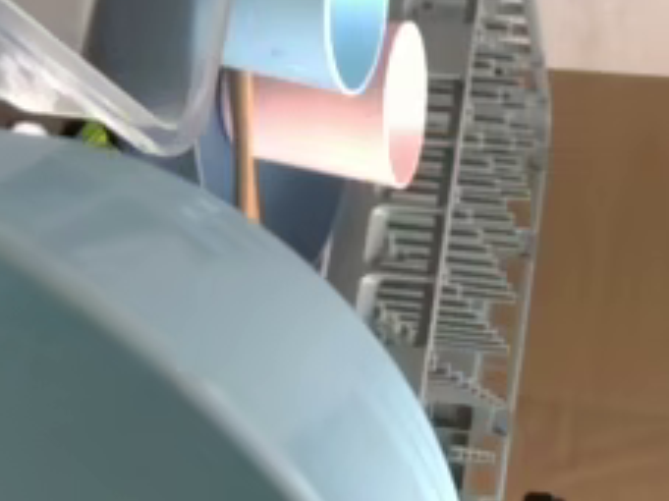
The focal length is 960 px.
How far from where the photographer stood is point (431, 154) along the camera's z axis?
1.805 feet

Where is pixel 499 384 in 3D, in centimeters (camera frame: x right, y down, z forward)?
(17.5, 14.2, 98.9)

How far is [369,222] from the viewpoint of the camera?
54.4 cm

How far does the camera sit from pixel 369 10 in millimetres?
403

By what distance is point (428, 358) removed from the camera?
1.710ft

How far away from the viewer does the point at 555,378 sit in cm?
109.4

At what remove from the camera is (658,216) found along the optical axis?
3.635 ft

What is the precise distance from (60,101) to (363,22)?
21.8 cm

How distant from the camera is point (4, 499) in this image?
14.1cm

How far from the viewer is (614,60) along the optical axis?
1.12 m

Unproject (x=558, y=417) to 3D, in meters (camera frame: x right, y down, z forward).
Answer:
(0.261, 0.194, 1.083)

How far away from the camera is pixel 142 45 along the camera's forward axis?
243 millimetres

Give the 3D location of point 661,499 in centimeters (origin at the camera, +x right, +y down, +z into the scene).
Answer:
(37.2, 28.3, 103.3)
